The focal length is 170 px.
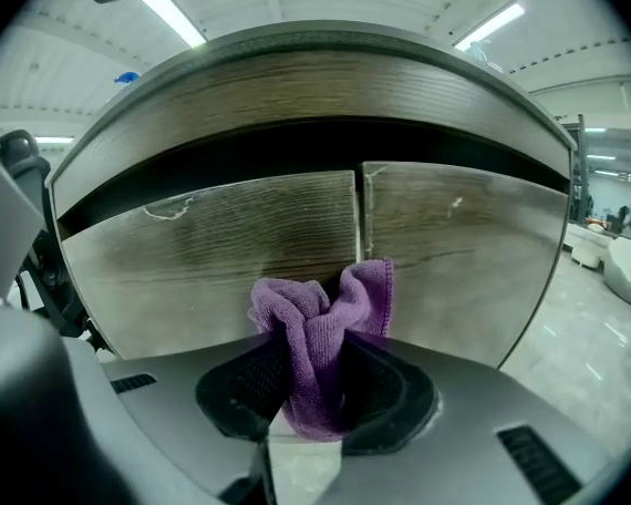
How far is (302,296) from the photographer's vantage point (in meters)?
0.100

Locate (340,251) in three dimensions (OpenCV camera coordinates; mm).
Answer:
(16, 0, 107)

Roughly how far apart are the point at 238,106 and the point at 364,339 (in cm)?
14.3

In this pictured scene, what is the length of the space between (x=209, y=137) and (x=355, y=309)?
0.434ft

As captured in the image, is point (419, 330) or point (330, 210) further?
point (419, 330)

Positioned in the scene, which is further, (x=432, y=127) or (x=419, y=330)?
(x=419, y=330)

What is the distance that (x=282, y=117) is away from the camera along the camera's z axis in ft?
0.242

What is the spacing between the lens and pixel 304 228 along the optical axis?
0.101 m

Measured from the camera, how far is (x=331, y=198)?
0.313ft

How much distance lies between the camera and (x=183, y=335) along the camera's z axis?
0.422ft

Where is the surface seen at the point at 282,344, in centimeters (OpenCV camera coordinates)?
(-1.7, 4.9, 8.1)

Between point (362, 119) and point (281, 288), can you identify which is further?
point (281, 288)

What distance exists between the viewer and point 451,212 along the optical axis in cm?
10.0

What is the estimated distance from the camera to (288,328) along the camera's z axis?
0.087 meters

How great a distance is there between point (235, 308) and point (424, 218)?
152 mm

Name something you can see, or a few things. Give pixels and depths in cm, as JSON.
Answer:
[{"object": "purple cloth", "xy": [321, 337], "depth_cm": 8.3}]

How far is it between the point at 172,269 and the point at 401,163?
17.6 cm

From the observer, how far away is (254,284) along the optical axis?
0.112 m
